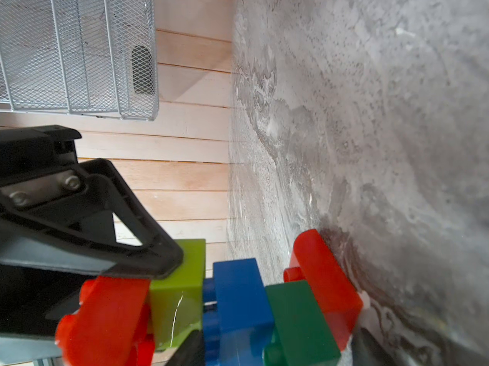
### Moving from the red lego brick at (315,265) to the lime green brick at (177,305), does the horizontal pixel coordinate increase?
No.

### Rotate the picture so its left edge becomes the top. Is the lime green brick at (177,305) now below or above the red lego brick at (315,265)?
Above.

